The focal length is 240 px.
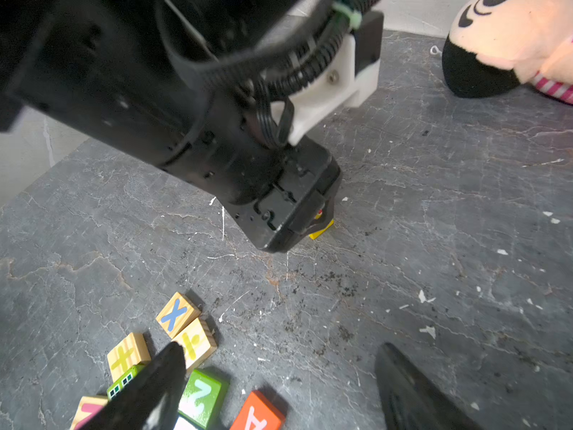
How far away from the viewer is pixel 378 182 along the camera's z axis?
0.263 metres

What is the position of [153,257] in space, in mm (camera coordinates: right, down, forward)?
(-159, 47, 286)

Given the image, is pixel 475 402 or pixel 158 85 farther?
pixel 475 402

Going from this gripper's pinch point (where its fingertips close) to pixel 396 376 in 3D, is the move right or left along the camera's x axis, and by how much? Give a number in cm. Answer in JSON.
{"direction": "right", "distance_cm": 3.6}

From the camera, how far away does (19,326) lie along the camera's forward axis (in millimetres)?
283

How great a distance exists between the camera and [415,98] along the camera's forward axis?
310 millimetres

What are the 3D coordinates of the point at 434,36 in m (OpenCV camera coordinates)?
(0.225, -0.254, 0.369)

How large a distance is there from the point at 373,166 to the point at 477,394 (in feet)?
0.658

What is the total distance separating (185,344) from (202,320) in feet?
0.073

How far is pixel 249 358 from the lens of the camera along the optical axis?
0.208m

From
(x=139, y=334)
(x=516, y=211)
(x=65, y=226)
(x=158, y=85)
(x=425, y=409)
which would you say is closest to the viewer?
(x=425, y=409)

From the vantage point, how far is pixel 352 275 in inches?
8.72

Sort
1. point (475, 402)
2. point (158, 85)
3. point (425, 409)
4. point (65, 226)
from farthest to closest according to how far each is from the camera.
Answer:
point (65, 226), point (475, 402), point (158, 85), point (425, 409)

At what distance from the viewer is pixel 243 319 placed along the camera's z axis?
22.6 cm

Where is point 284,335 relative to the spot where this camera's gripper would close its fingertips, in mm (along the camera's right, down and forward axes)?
(-2, 48, 115)

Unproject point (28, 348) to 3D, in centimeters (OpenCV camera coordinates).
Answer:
(-28.9, 14.0, 26.4)

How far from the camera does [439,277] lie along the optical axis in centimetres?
20.4

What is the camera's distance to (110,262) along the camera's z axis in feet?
0.977

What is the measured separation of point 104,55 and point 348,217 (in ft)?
0.722

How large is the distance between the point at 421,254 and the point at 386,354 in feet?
0.513

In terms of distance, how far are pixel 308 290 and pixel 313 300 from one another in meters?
0.010

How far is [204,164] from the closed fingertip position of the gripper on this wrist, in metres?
0.083

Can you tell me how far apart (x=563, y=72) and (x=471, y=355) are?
0.823 ft

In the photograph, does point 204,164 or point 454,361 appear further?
point 454,361

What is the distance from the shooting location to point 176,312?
0.230m

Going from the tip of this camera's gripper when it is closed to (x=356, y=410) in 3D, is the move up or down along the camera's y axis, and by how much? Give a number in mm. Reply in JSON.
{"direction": "down", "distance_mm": 81}

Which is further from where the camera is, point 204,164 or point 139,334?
point 139,334
